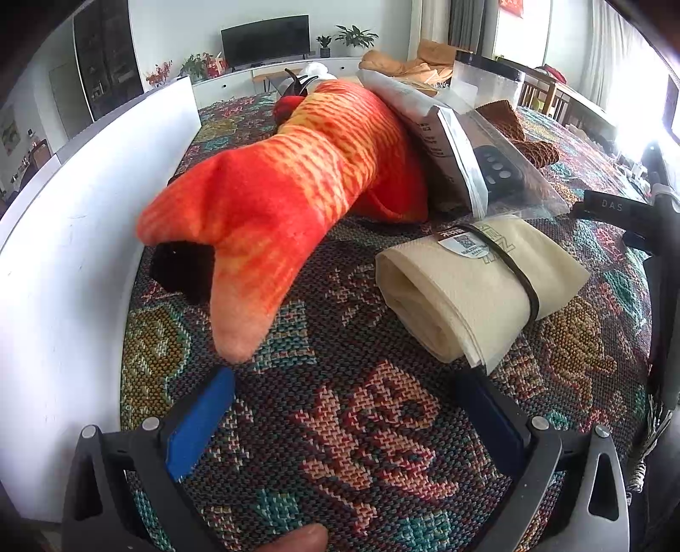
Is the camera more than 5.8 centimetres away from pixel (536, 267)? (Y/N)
Y

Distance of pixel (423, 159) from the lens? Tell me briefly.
About 13 centimetres from the camera.

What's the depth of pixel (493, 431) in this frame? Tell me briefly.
That's 7 centimetres.

